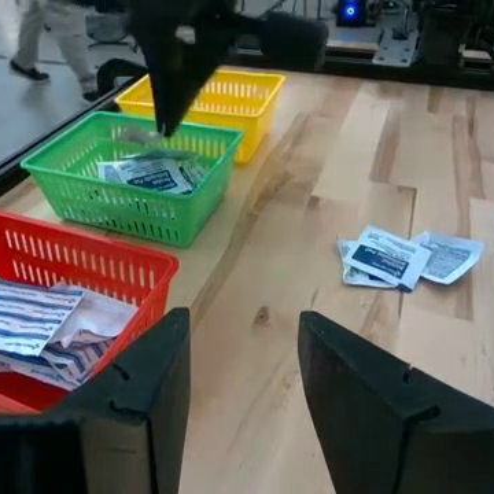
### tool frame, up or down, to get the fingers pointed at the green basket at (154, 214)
down

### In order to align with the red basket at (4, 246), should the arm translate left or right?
left

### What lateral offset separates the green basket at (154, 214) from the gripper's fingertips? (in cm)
left by 5.1 cm

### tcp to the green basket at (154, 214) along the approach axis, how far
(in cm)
roughly 22.2 cm

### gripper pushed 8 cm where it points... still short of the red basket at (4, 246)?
yep

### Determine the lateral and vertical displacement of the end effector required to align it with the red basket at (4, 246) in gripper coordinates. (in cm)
left by 15.1 cm, then down by 4.6 cm

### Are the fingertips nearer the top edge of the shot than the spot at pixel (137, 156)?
nope

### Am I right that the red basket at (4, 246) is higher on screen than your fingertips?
yep

